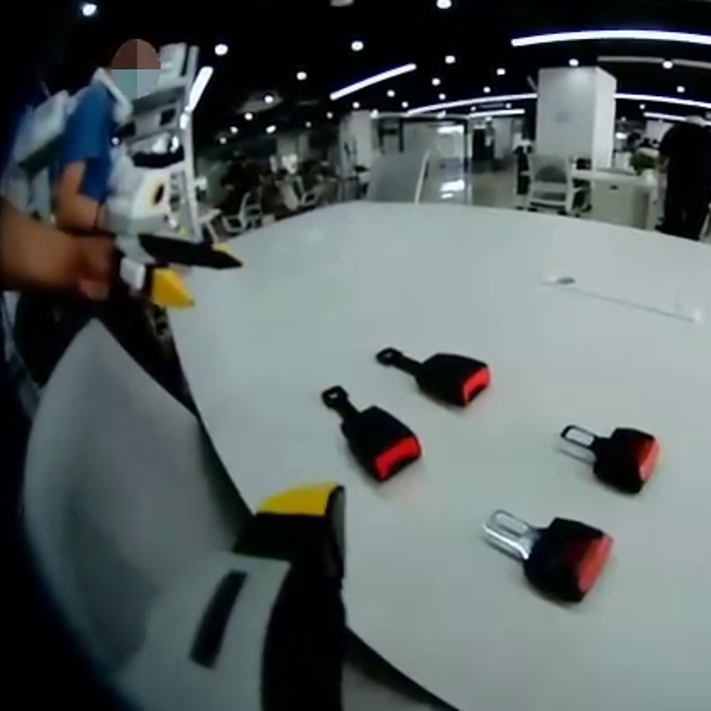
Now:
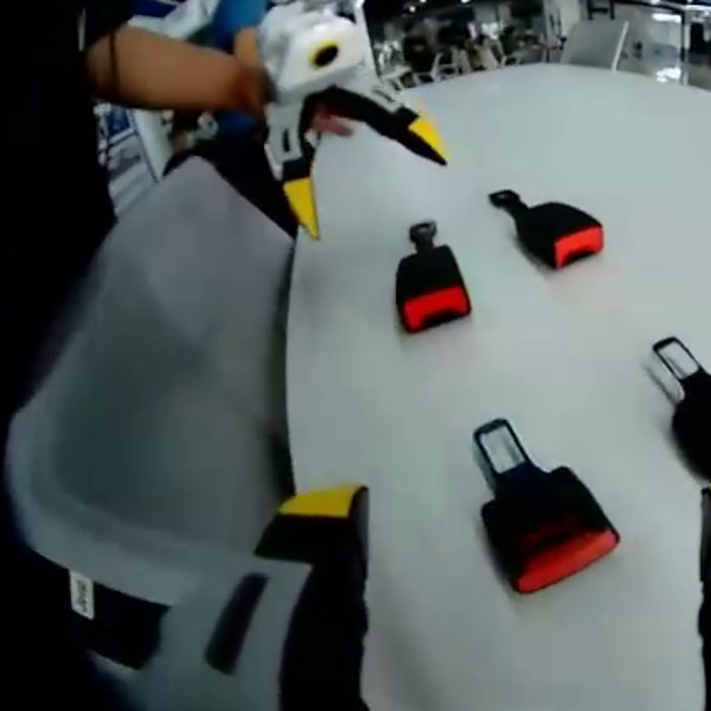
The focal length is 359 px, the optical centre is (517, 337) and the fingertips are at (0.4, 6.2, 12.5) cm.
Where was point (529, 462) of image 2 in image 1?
[530, 527]
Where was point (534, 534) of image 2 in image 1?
[564, 561]
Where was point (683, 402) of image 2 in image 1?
[596, 460]
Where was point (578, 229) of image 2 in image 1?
[472, 372]
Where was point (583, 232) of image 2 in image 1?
[476, 374]
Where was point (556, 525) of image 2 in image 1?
[572, 550]
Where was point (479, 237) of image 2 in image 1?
[387, 394]
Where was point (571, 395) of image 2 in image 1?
[522, 482]
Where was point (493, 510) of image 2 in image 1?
[530, 561]
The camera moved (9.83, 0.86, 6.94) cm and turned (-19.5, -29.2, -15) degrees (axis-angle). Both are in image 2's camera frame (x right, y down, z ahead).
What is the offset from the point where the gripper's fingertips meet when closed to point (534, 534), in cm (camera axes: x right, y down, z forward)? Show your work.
Same point in image 1: (564, 561)
Lens distortion: large, but it mostly cancels out here
Corrected for the turn = (564, 561) rotated by (19.5, 29.2, 15) degrees = (706, 466)
Disparity in x = 706 - 534 = 172 px
Pixels from centre = 706 - 517 = 189 px
Depth = (focal length × move right - pixels from centre × move ahead) / disparity = (359 × 9.83 - 189 × 6.94) / 172 = (3528.97 - 1311.66) / 172 = 2217.31 / 172 = 12.9 cm
Right of the camera ≈ 0.7 cm
Down from the camera ≈ 7.9 cm
From the fingertips = (right, down, depth) - fingertips = (0.7, 7.9, 12.9) - (0.4, 6.2, 12.5) = (0.3, 1.7, 0.4) cm
Between the fingers? maybe
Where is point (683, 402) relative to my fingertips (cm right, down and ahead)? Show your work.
Same point in image 1: (596, 460)
Lens distortion: too large to triangulate
Depth by eye ≈ 17.2 cm
Right of the camera ≈ 8.7 cm
Down from the camera ≈ 3.4 cm
From the fingertips = (right, down, depth) - fingertips = (8.7, 3.4, 17.2) - (0.4, 6.2, 12.5) = (8.3, -2.8, 4.7) cm
Between the fingers? no
